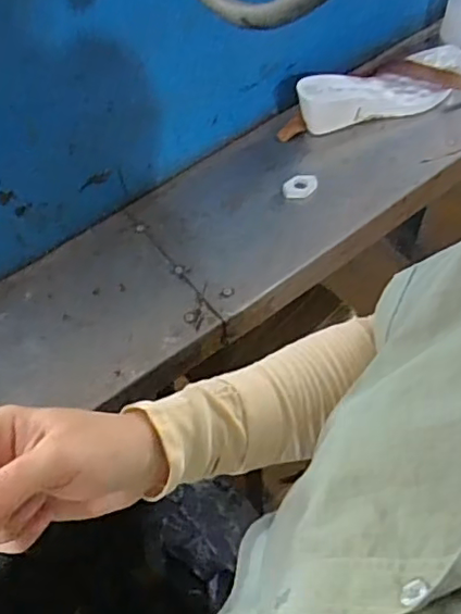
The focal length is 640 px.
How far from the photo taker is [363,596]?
26.1 centimetres

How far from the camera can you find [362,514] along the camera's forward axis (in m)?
0.28

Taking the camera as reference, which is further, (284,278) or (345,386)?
(284,278)

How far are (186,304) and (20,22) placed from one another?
322 mm

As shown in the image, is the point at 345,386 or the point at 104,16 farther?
the point at 104,16

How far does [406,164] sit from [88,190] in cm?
39.6

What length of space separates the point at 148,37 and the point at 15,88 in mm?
153

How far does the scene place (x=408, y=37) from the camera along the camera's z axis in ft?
3.08

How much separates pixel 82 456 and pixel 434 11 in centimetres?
85.9

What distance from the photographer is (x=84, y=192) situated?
0.72 metres

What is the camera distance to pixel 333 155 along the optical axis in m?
0.82

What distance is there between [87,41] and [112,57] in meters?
0.04

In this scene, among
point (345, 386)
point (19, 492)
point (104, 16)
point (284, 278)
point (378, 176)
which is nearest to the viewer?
point (19, 492)

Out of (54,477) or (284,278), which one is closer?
(54,477)

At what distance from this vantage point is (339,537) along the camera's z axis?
0.29 m

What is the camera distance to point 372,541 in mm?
273

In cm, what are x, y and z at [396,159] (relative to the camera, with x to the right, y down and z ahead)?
(21.0, -18.8, 81.4)

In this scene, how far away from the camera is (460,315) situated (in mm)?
306

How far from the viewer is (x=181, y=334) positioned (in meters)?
0.70

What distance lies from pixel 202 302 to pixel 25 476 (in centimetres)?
43.8

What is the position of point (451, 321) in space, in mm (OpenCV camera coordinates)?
(107, 7, 310)

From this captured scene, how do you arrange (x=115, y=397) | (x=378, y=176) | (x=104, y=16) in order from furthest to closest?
1. (x=378, y=176)
2. (x=115, y=397)
3. (x=104, y=16)

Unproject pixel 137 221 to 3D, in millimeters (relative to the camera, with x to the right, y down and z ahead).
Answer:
(-113, -104, 776)
